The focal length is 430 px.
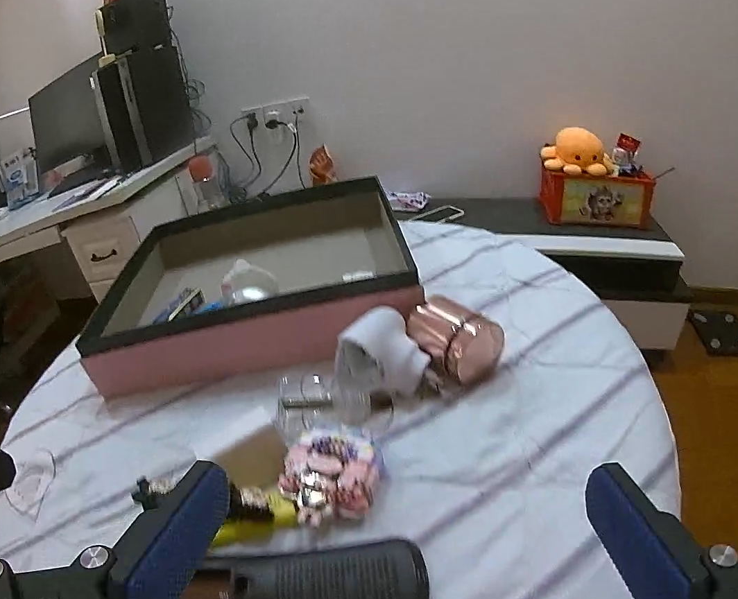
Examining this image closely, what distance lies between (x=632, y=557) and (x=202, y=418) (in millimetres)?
268

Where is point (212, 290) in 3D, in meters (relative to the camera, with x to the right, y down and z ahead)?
(-0.158, -0.012, 0.414)

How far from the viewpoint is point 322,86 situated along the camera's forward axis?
1196 millimetres

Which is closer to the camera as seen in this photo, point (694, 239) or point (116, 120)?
point (116, 120)

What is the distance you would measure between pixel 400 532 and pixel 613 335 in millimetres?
208

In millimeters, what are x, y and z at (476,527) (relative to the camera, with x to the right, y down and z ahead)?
(50, 108, 178)

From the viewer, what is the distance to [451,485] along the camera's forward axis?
201mm

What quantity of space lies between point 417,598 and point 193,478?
0.383 feet

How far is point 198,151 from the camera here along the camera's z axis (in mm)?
1251

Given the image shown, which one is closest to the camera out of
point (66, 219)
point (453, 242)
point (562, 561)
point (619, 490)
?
point (619, 490)

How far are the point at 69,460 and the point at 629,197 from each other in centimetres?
126.2

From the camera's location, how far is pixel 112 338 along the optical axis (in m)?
0.276

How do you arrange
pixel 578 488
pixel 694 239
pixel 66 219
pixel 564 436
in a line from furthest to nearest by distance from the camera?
pixel 694 239 → pixel 66 219 → pixel 564 436 → pixel 578 488

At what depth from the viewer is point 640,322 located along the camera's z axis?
1.006m

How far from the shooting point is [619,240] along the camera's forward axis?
38.91 inches

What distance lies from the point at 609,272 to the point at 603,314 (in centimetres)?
82.1

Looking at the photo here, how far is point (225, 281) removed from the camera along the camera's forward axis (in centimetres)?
32.7

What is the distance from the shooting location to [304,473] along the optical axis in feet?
0.659

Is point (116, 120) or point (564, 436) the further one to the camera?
point (116, 120)

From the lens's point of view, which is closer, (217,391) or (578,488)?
(578,488)

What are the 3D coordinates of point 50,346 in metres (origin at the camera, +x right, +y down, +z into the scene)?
(-1.609, 0.180, 1.700)

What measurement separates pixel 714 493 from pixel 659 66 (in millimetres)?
1198

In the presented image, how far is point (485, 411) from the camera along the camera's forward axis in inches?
9.41
